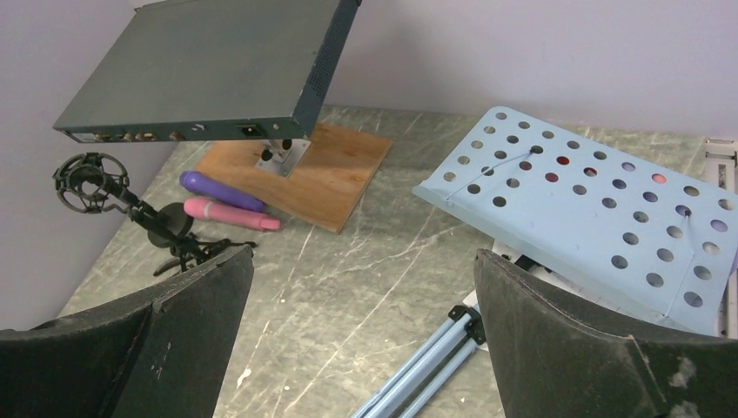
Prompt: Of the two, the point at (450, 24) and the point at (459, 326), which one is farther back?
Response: the point at (450, 24)

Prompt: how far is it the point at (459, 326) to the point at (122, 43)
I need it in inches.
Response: ~28.4 in

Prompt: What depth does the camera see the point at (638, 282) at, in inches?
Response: ~18.5 in

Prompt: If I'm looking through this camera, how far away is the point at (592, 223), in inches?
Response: ~20.7 in

